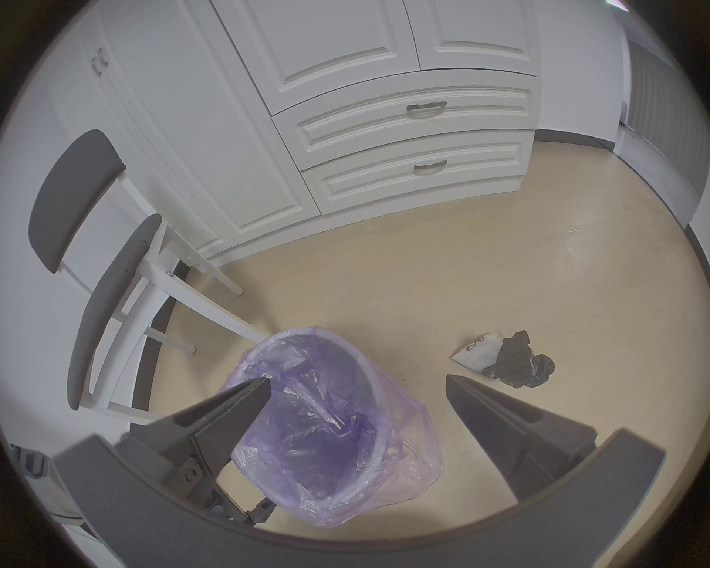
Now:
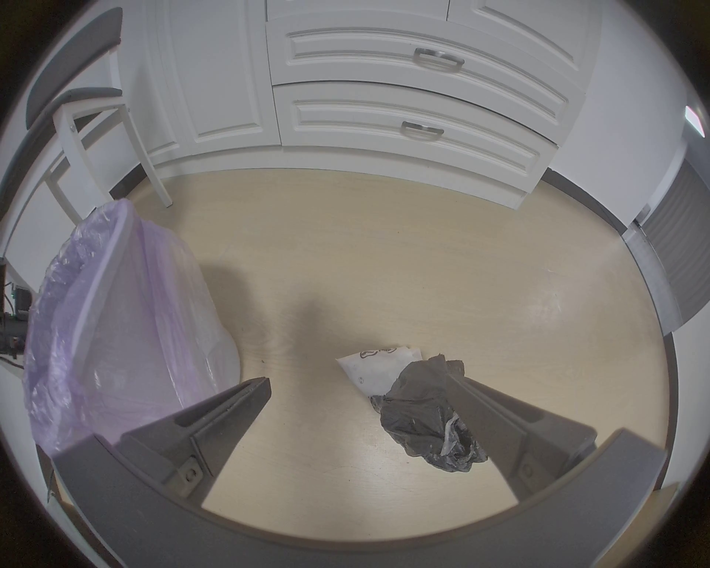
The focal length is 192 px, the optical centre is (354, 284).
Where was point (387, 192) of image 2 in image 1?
[421, 223]
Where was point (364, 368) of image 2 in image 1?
[473, 355]
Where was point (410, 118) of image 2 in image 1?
[418, 161]
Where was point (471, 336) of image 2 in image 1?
[523, 310]
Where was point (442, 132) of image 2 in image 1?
[445, 162]
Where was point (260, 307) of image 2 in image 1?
[384, 346]
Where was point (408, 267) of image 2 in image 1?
[466, 280]
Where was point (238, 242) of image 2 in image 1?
[335, 306]
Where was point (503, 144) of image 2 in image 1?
[492, 149]
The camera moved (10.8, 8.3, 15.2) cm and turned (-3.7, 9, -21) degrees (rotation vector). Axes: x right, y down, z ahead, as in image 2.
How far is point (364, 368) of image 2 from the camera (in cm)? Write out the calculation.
In image 1: (473, 355)
Lens distortion: too large to triangulate
Depth by eye ≈ 22.1 cm
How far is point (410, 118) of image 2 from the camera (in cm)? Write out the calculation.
In image 1: (418, 161)
Lens distortion: too large to triangulate
Depth by eye ≈ 37.6 cm
